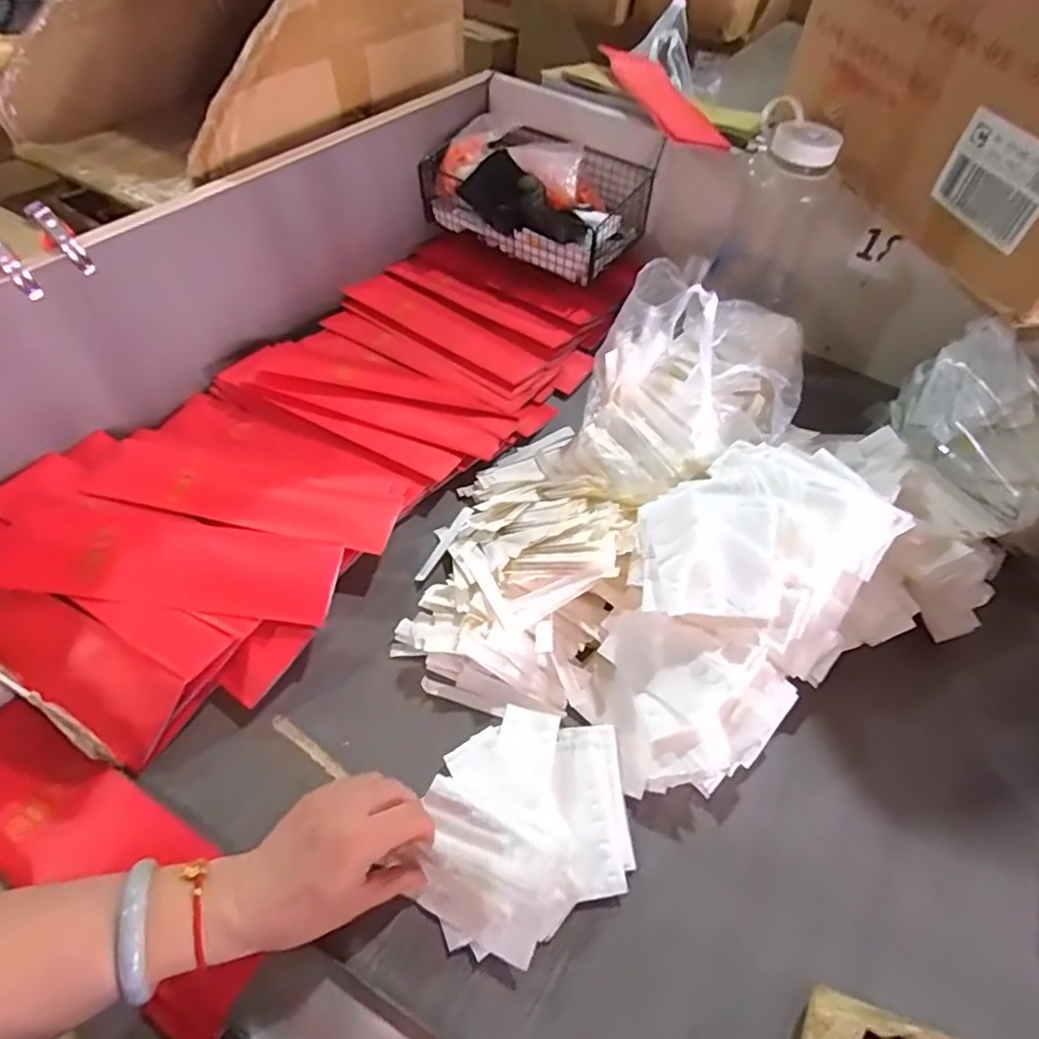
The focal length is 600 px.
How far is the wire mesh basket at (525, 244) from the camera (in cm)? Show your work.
Edges: (419, 184), (648, 211)
Physical size ≈ 30.6 cm
Size in the image = √((648 − 419)² + (211 − 184)²) = 231 px
Distance = focal length × physical size / size in the image = 600 × 30.6 / 231 = 79.5 cm
